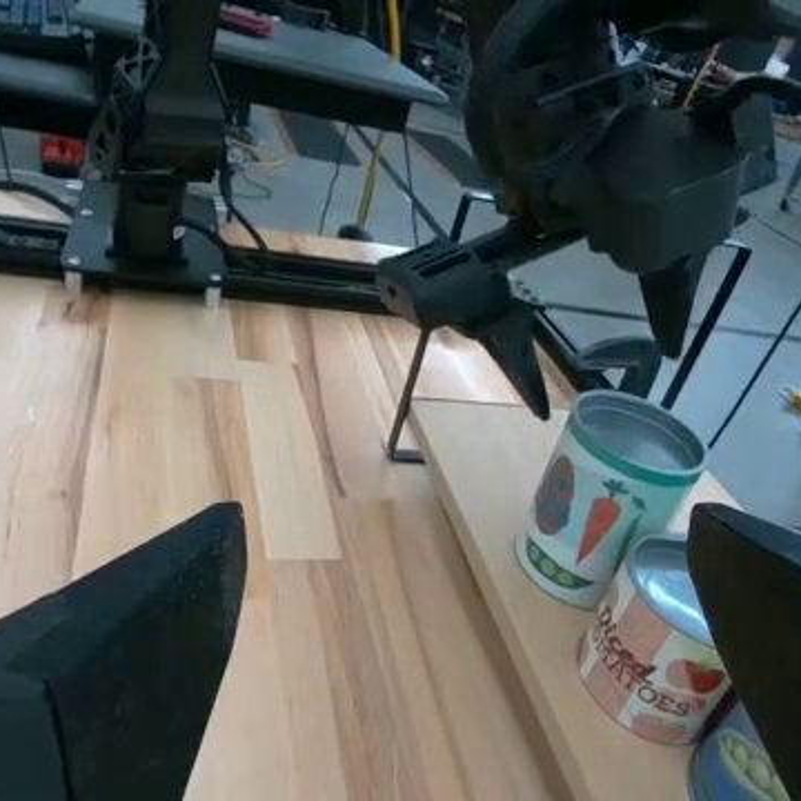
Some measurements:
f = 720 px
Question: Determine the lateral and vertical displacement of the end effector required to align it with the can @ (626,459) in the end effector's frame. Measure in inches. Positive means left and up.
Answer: [-3.0, -2.7]

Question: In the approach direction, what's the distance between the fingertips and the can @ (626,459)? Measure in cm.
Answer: 17.4

